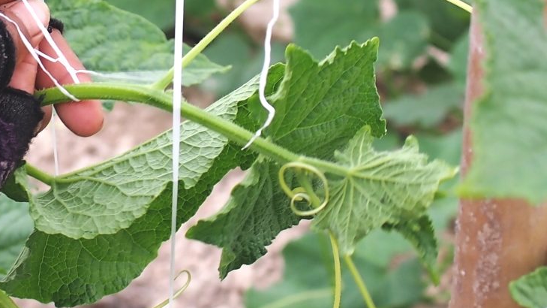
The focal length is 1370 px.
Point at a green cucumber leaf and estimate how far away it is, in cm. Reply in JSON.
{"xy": [297, 129], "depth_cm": 70.9}
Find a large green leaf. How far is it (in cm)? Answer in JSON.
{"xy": [124, 211], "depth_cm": 73.7}
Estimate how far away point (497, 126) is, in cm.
54.5
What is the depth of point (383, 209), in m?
0.668
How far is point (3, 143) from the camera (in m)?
0.713
